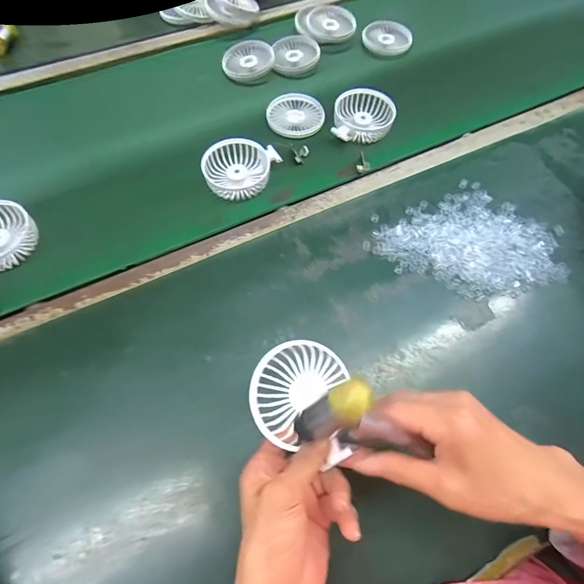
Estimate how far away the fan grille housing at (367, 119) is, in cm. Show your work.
Edges: (333, 116), (396, 116)
Physical size ≈ 9.5 cm
Size in pixels = 396 - 333 = 63 px
Focal length ≈ 360 px
Distance = focal length * physical size / size in pixels = 360 * 9.5 / 63 = 54.3 cm
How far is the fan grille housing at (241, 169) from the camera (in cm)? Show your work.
Edges: (200, 160), (282, 160)
Physical size ≈ 11.2 cm
Size in pixels = 282 - 200 = 82 px
Distance = focal length * physical size / size in pixels = 360 * 11.2 / 82 = 49.2 cm
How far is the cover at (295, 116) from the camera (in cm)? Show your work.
Edges: (265, 116), (325, 116)
Physical size ≈ 9.1 cm
Size in pixels = 325 - 265 = 60 px
Distance = focal length * physical size / size in pixels = 360 * 9.1 / 60 = 54.6 cm
